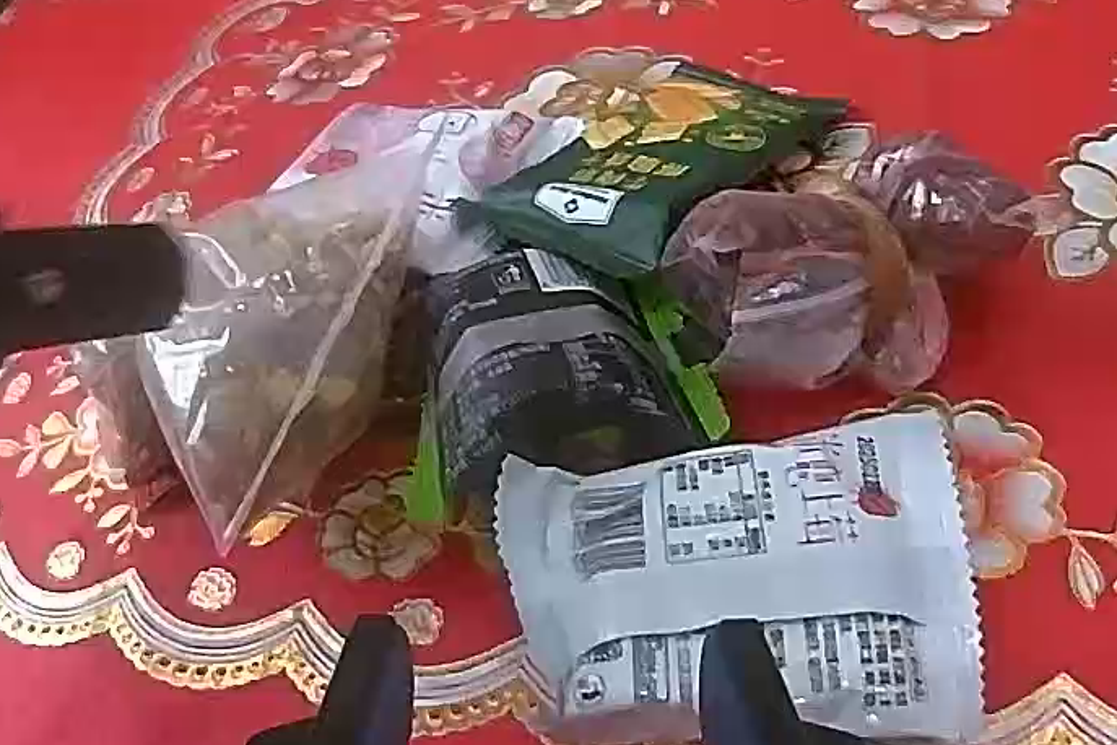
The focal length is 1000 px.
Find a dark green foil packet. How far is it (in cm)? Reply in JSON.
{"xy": [662, 165], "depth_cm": 22.4}
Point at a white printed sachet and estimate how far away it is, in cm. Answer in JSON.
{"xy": [743, 555], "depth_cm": 16.7}
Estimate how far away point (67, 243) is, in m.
0.139
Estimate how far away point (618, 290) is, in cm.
20.7
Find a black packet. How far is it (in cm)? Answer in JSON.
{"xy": [548, 376], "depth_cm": 18.3}
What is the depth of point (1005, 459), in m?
0.182
